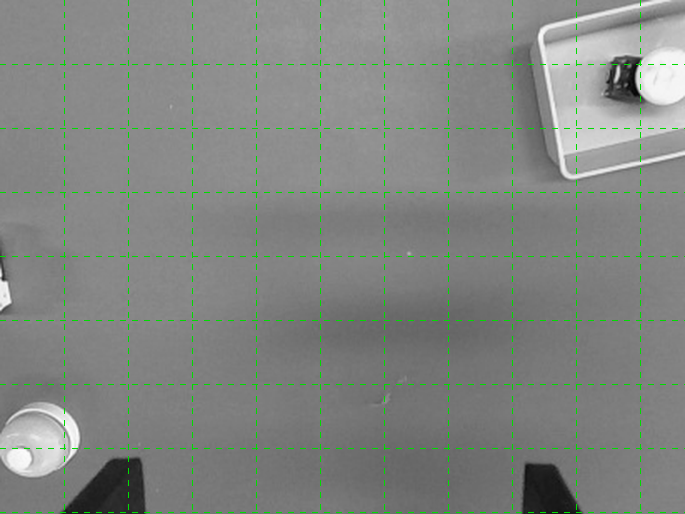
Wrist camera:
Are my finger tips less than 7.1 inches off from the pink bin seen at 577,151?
nope
